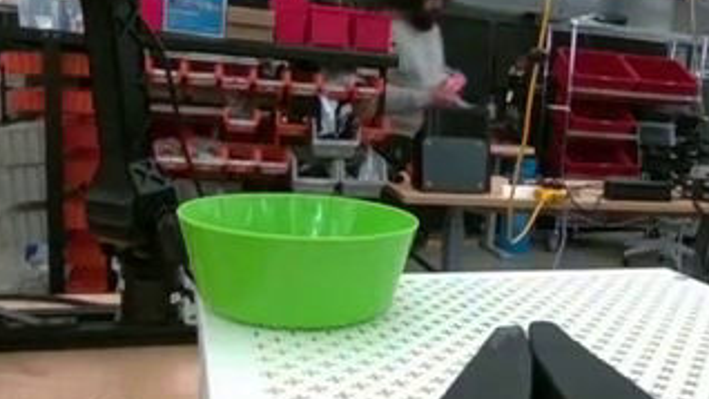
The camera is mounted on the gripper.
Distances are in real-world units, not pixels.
| d(the spot at [681, 319], the spot at [306, 54]) | 2044 mm |
| distance camera to the spot at [246, 105] | 2417 mm |
| depth at the spot at [478, 206] | 2315 mm |
| camera range gap the spot at [141, 297] over the spot at [319, 366] | 454 mm |
